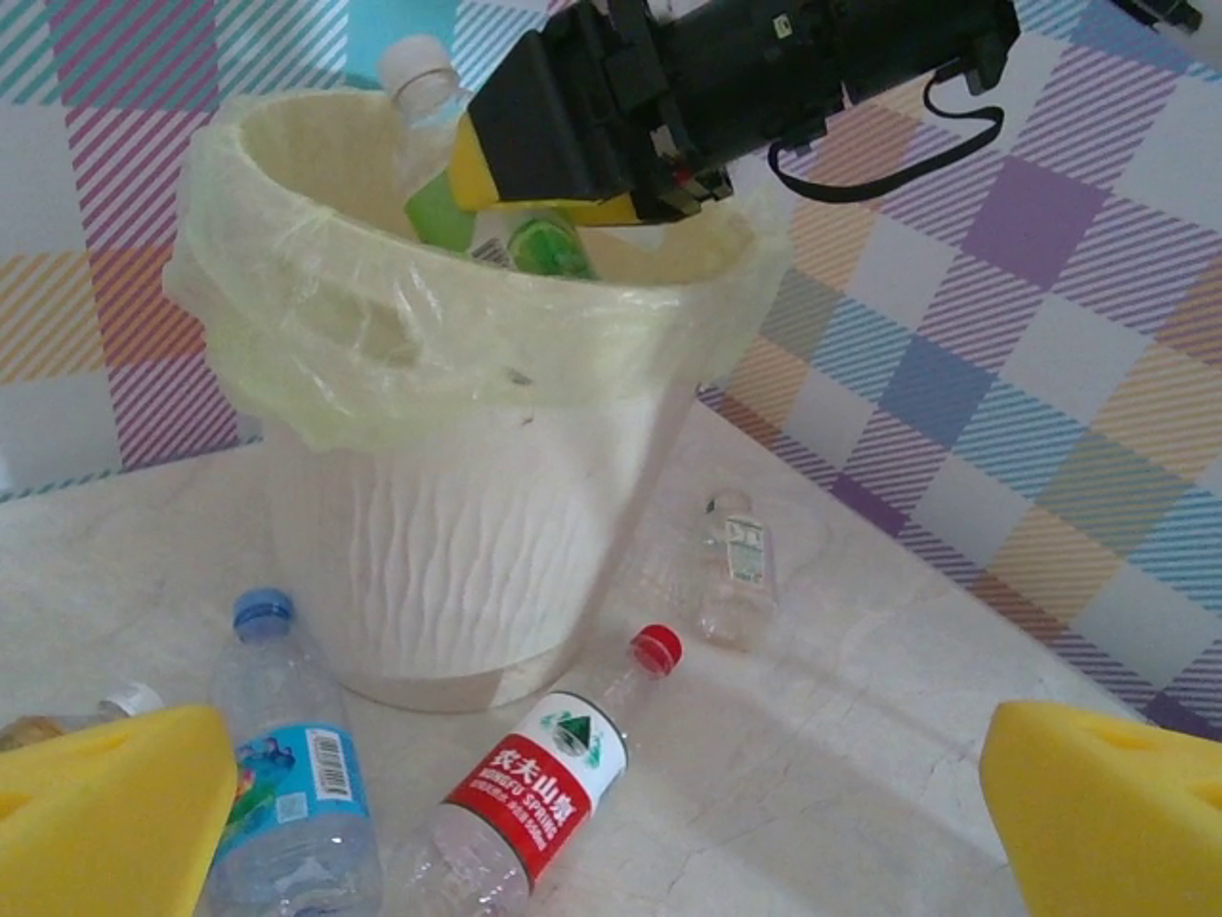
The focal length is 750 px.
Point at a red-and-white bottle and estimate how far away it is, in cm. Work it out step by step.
Position in the image: (478, 860)
Edge pixels: (502, 740), (590, 813)
Span in the image = sqrt((590 - 502)^2 + (813 - 740)^2) = 114 px
Actual span ≈ 5.8 cm
Depth = focal length * actual span / span in the image = 750 * 5.8 / 114 = 38.2 cm
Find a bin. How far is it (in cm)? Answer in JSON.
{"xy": [472, 421], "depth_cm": 31.1}
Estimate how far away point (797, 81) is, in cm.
26.2
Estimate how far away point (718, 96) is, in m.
0.267
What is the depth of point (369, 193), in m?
0.449
